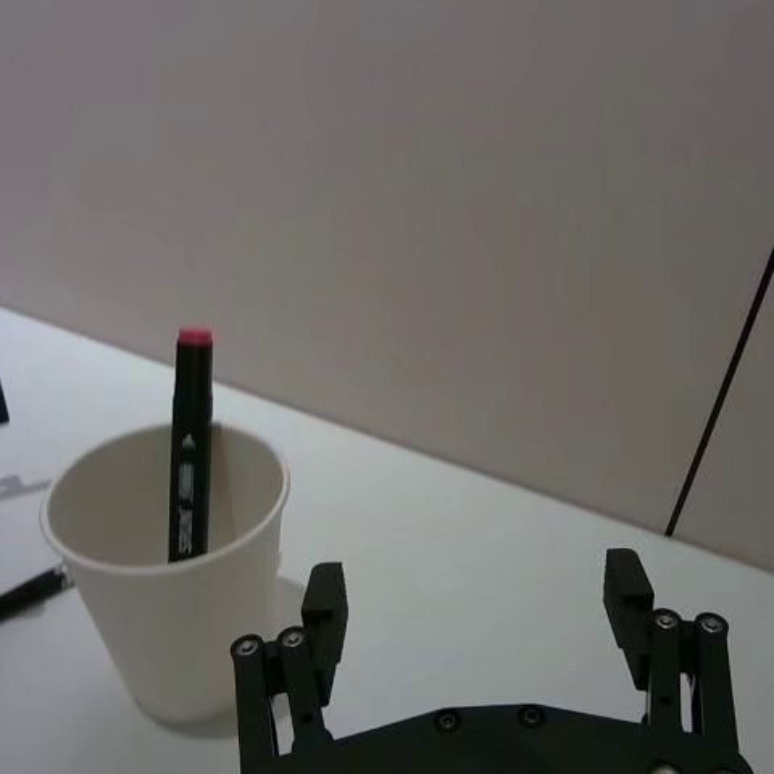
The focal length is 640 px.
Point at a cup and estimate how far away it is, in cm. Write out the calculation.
Location: (168, 620)
Edges: (90, 617), (279, 515)
Size in pixels = √((279 - 90)² + (617 - 515)²) = 215 px
Physical size ≈ 7.9 cm
Distance from the camera = focal length × physical size / size in pixels = 640 × 7.9 / 215 = 23.5 cm
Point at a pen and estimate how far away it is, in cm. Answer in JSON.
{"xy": [47, 584], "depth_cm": 33.7}
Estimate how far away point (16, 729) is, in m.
0.289
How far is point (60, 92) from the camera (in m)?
0.441
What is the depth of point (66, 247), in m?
0.515
